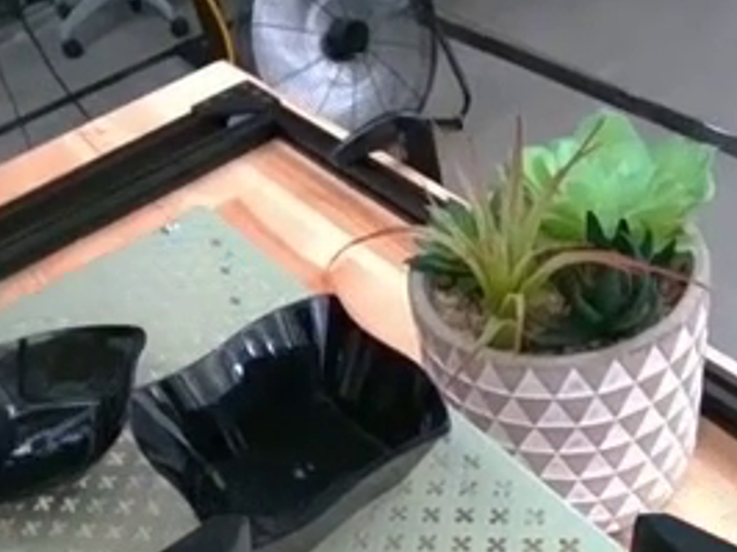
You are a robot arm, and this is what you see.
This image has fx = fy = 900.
Measure the width of the glossy black plate at [300, 420] from the image.
Answer:
8.3 centimeters
distance from camera to the glossy black plate at [300, 420]?
Answer:
32.5 centimeters
